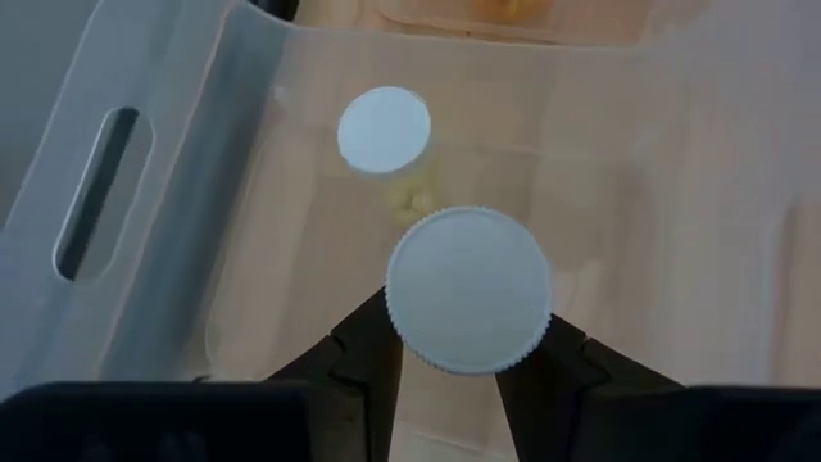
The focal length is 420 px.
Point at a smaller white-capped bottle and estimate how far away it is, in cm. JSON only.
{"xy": [382, 128], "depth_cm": 11.2}
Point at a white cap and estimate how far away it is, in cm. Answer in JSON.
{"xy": [468, 289], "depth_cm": 6.5}
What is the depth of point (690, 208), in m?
0.157
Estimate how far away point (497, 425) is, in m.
0.151
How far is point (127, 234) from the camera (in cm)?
13.8
